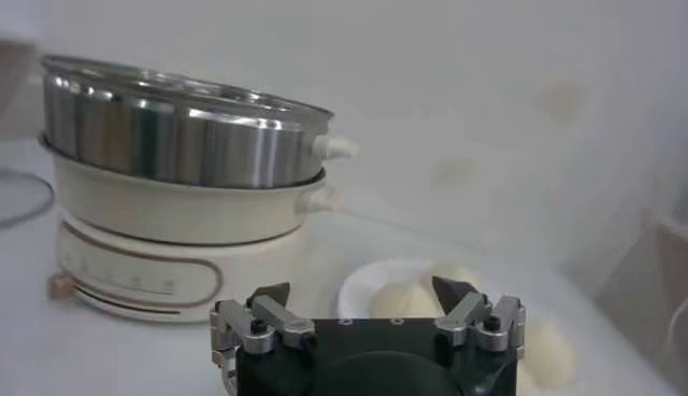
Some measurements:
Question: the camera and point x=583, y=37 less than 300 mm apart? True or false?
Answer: false

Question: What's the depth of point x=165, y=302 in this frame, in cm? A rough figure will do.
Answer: Roughly 31 cm.

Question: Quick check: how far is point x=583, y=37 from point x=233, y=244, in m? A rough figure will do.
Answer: Looks like 0.70 m.

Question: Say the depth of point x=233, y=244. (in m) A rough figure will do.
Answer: Depth: 0.31 m.

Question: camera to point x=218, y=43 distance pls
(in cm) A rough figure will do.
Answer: Approximately 74 cm.

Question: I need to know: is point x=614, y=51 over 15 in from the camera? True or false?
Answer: true

